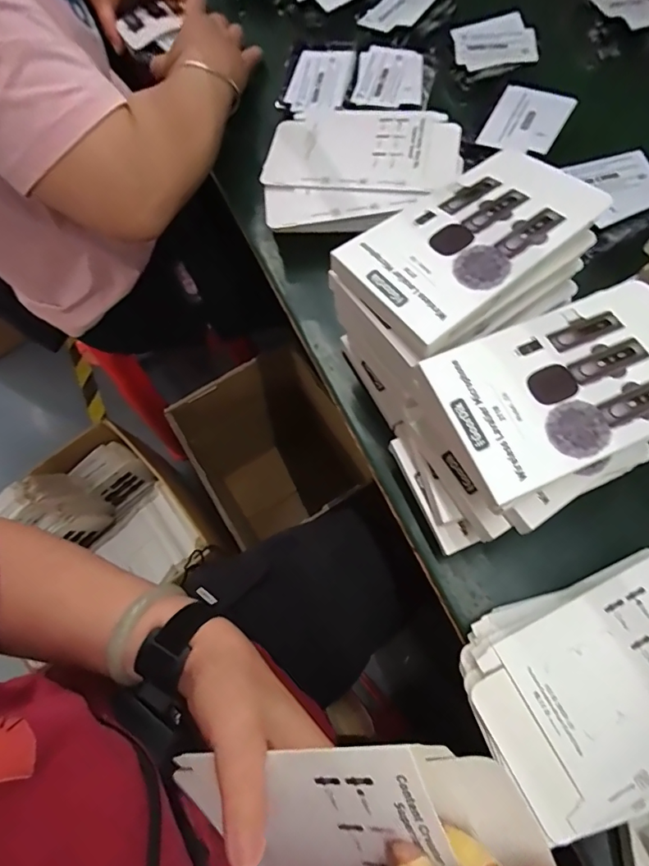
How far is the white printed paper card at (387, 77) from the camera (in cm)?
51.1
